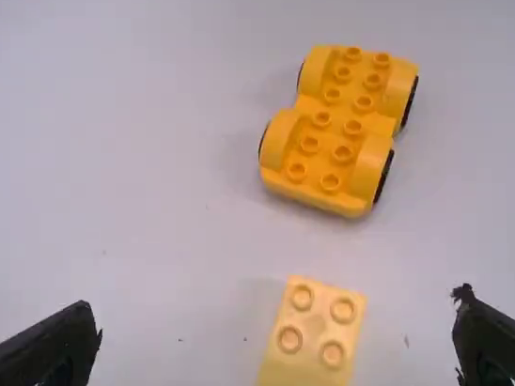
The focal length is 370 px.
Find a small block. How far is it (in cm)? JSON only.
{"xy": [315, 345], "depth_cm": 12.7}
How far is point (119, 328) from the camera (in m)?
0.165
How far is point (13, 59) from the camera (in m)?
0.265
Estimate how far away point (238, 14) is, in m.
0.262
